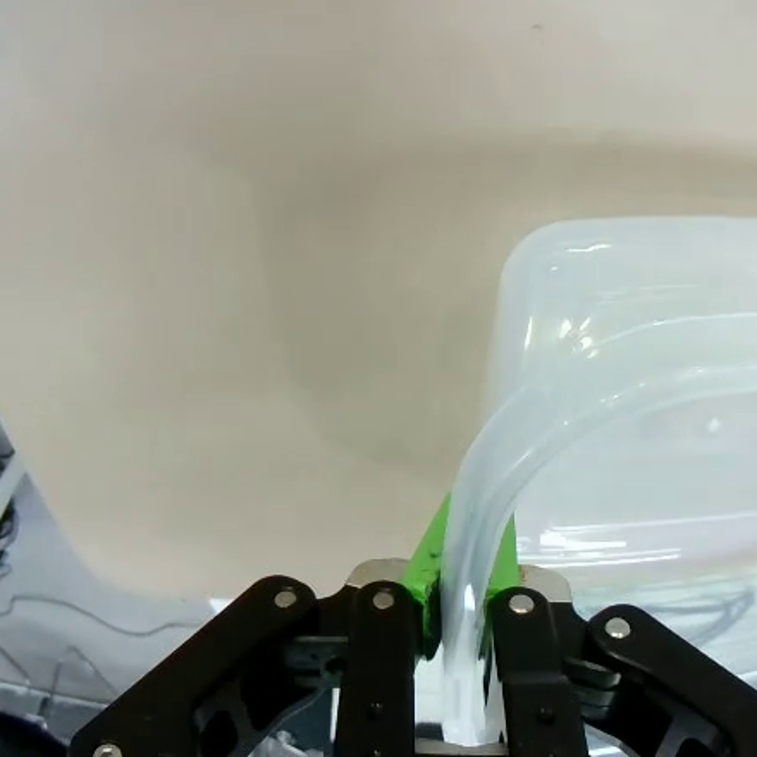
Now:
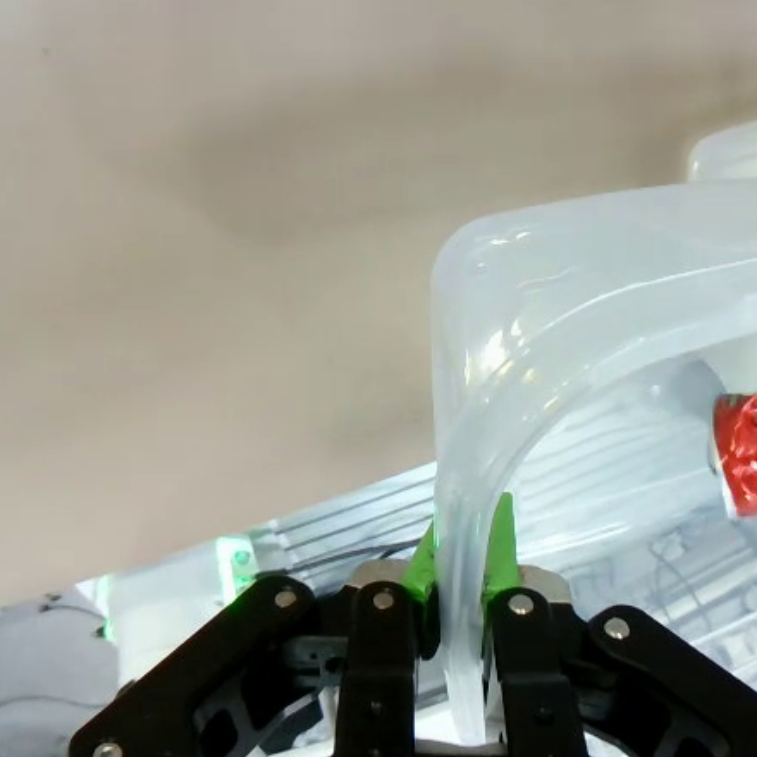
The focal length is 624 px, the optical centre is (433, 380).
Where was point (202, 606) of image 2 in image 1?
hidden
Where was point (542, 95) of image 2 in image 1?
out of view
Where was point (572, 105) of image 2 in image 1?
out of view
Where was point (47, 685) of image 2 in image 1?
[81, 597]
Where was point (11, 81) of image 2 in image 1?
out of view
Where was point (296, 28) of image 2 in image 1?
out of view
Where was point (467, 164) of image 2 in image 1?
out of view
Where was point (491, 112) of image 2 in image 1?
out of view
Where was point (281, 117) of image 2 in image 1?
out of view
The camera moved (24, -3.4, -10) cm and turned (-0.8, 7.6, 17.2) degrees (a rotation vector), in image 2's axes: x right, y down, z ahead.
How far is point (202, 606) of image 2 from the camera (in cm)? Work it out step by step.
In image 1: hidden, so can't triangulate
Estimated depth ≈ 52.1 cm
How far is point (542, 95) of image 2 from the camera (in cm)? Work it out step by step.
In image 1: out of view, so can't triangulate
Estimated depth ≈ 31.3 cm
